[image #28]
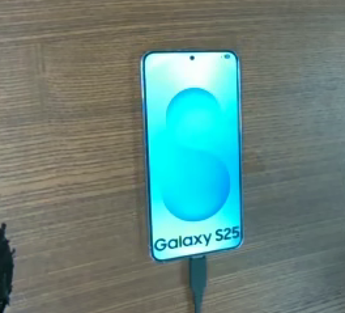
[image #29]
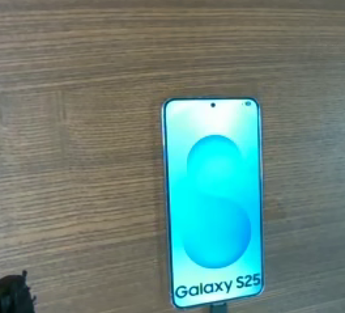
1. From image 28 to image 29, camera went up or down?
up
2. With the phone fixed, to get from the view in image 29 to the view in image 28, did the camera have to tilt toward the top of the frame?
no
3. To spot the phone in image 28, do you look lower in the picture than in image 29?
no
